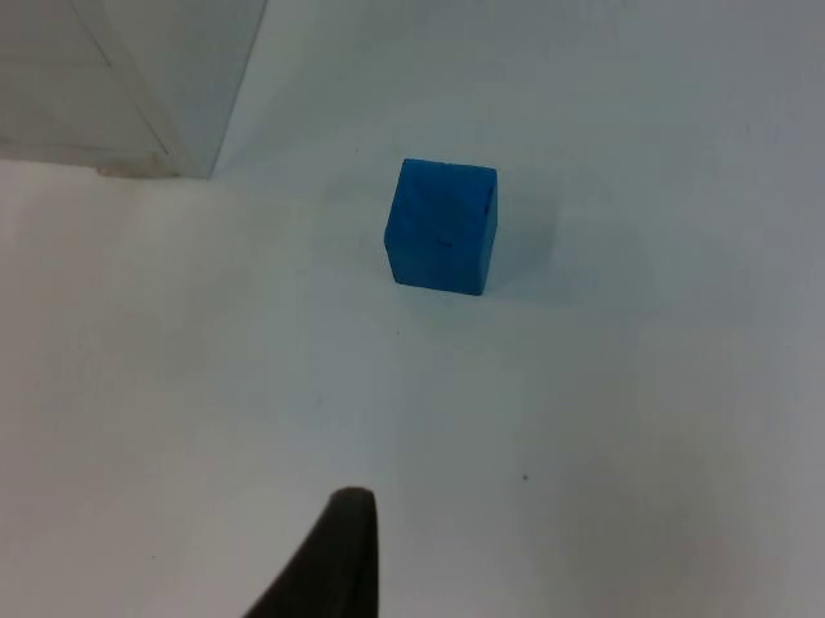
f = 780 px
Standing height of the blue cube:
55 mm
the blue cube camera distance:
383 mm
